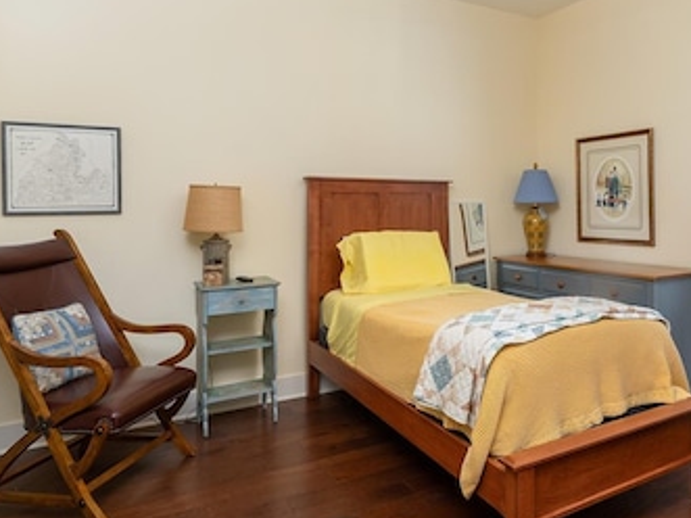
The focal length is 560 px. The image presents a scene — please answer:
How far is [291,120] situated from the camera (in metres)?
3.67

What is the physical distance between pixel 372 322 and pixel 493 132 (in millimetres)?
2160

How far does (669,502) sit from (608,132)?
249cm

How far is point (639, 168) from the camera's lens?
3.46 m

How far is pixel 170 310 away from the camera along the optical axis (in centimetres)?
351

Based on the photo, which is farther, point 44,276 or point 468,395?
point 44,276

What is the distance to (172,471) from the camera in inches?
113

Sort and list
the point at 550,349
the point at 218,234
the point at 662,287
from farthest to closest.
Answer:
the point at 218,234, the point at 662,287, the point at 550,349

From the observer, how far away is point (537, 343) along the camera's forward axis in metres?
1.98

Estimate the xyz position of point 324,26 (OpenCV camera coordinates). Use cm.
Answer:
(-11, -153, 369)

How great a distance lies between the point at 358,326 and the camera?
3.08 m

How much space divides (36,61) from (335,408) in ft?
8.09

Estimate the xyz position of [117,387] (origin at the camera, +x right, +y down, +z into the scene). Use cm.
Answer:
(-92, 53, 266)

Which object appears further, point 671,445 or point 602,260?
point 602,260

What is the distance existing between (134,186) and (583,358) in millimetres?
2565

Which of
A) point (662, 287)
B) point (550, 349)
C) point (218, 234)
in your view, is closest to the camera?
point (550, 349)

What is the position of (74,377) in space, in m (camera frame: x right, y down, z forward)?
(-1.13, 0.50, 2.77)

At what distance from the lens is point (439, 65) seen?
4.05 m

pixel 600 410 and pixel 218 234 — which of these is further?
pixel 218 234

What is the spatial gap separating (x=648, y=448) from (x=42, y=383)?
2425 mm

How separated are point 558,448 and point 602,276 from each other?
1.69 metres

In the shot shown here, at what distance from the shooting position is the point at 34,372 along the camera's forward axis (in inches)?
102

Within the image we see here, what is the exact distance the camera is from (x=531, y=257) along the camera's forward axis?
411cm
